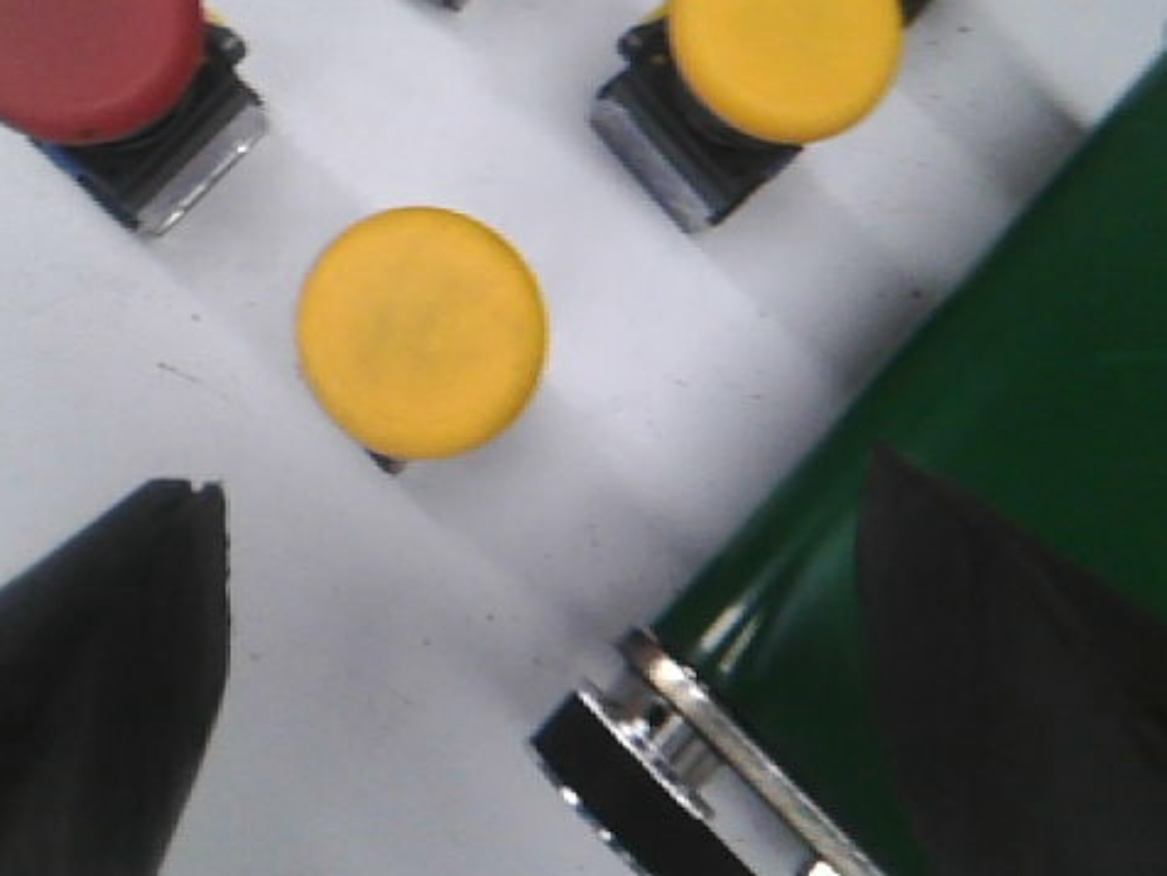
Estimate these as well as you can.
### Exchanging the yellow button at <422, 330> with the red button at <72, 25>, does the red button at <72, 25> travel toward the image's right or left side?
Right.

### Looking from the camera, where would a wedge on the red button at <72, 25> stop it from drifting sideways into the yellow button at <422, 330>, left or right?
Right.

